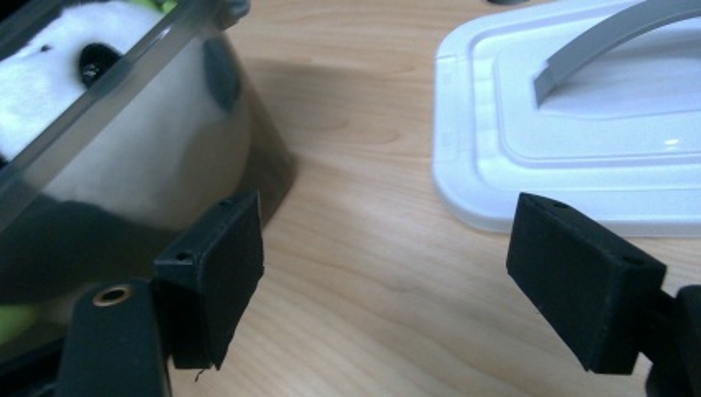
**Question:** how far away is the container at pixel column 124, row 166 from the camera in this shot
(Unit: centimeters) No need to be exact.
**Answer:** 14 cm

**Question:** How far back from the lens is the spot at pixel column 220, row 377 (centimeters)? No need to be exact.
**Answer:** 19 cm

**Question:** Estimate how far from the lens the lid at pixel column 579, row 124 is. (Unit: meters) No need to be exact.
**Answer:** 0.20 m

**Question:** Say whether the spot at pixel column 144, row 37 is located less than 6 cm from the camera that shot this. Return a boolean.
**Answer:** false

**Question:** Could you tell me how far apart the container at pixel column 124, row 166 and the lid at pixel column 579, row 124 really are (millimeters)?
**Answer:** 230 mm

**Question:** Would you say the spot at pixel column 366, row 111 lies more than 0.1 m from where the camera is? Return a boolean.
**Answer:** true

